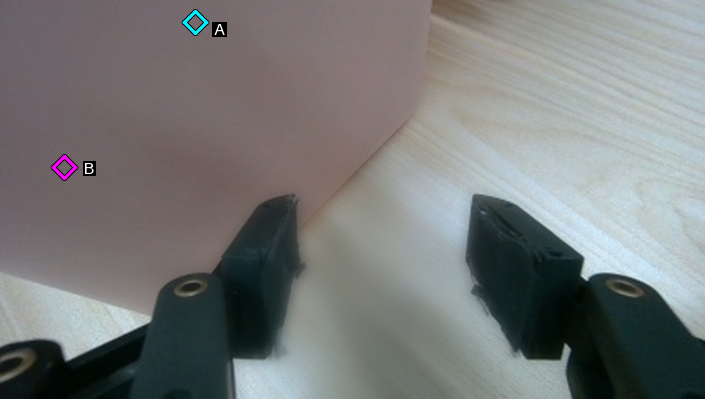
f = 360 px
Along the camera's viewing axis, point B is 6 cm out.
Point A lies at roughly 7 cm from the camera.
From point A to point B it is 4 cm.
